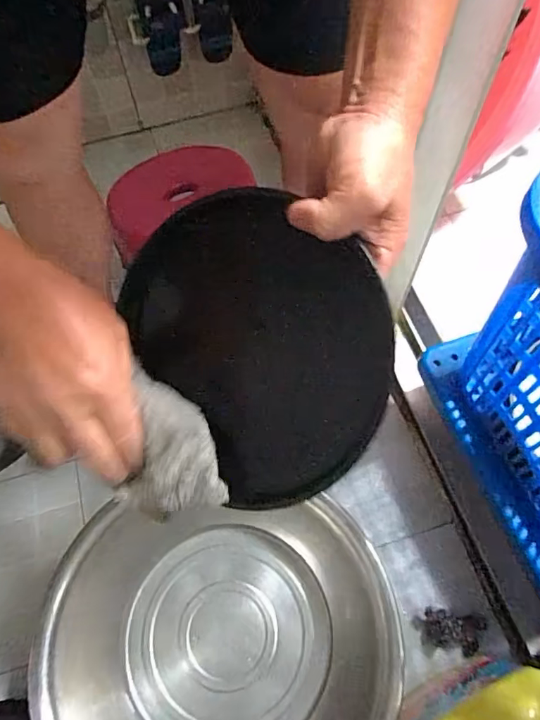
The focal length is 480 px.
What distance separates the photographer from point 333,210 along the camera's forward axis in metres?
0.30

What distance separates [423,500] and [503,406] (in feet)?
0.83

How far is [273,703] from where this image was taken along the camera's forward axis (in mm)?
671

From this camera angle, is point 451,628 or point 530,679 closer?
point 530,679

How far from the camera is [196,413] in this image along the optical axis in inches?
14.55

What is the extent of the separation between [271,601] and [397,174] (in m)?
0.66

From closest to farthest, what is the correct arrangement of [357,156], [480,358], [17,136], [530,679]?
[357,156] < [530,679] < [480,358] < [17,136]

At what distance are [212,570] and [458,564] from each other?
0.39 m

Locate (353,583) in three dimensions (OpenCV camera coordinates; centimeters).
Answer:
(11.6, 31.1, 66.5)

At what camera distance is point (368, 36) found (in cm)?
31.3

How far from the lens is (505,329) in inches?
21.25

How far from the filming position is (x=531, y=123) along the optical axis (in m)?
0.86

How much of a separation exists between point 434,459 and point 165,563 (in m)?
0.47

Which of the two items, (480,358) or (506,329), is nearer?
(506,329)

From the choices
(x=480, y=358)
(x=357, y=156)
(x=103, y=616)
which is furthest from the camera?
(x=103, y=616)

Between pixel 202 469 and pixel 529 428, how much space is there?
421mm

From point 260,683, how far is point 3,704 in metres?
0.36

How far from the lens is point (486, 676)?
566mm

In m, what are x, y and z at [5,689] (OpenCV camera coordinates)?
(-0.378, 0.471, 0.678)

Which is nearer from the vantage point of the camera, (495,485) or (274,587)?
(495,485)

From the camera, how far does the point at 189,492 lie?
358 millimetres

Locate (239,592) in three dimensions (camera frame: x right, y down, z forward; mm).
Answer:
(-48, 365, 748)

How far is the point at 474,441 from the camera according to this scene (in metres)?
0.67
